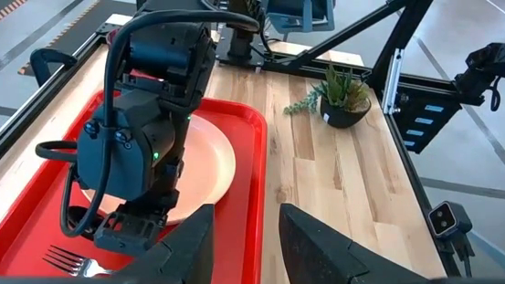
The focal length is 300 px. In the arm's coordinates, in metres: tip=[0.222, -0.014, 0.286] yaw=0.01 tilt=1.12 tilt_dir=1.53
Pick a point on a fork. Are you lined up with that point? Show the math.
Fork: pixel (80, 266)
Where the gripper would land if lowered vertically: below the picture
Offset right in the picture ≈ -0.168 m
Offset up in the picture ≈ 0.111 m
Picture right, in the arm's axes = (cos(yaw), sin(yaw)) = (cos(0.01), sin(0.01)) = (1.000, 0.010)
Picture up, in the arm's axes = (-sin(yaw), cos(yaw)) = (-0.010, 1.000)
Move = offset right · picture right + offset up · picture up = -0.168 · (1.000, 0.010) + 0.111 · (-0.010, 1.000) = (-0.169, 0.109) m
Goal = tip + move = (0.222, -0.014) + (-0.169, 0.109) = (0.053, 0.095) m
Length of the move = √((-0.169)² + 0.109²) = 0.201 m
Lined up (within 0.02 m)? 0.201 ≥ 0.02, so no
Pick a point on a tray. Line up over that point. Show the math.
Tray: pixel (27, 231)
Where the gripper would land if lowered vertically: below the picture
Offset right in the picture ≈ -0.256 m
Offset up in the picture ≈ 0.158 m
Picture right, in the arm's axes = (cos(yaw), sin(yaw)) = (cos(0.01), sin(0.01)) = (1.000, 0.010)
Picture up, in the arm's axes = (-sin(yaw), cos(yaw)) = (-0.010, 1.000)
Move = offset right · picture right + offset up · picture up = -0.256 · (1.000, 0.010) + 0.158 · (-0.010, 1.000) = (-0.258, 0.155) m
Goal = tip + move = (0.222, -0.014) + (-0.258, 0.155) = (-0.036, 0.141) m
Length of the move = √((-0.258)² + 0.155²) = 0.301 m
Lined up before moving (within 0.02 m)? 0.301 ≥ 0.02, so no
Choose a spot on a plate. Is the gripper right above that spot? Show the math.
Plate: pixel (205, 182)
Where the gripper would land if lowered vertically: below the picture
Offset right in the picture ≈ -0.014 m
Offset up in the picture ≈ 0.263 m
Picture right, in the arm's axes = (cos(yaw), sin(yaw)) = (cos(0.01), sin(0.01)) = (1.000, 0.010)
Picture up, in the arm's axes = (-sin(yaw), cos(yaw)) = (-0.010, 1.000)
Move = offset right · picture right + offset up · picture up = -0.014 · (1.000, 0.010) + 0.263 · (-0.010, 1.000) = (-0.017, 0.263) m
Goal = tip + move = (0.222, -0.014) + (-0.017, 0.263) = (0.205, 0.249) m
Length of the move = √((-0.017)² + 0.263²) = 0.264 m
Lined up (within 0.02 m)? 0.264 ≥ 0.02, so no
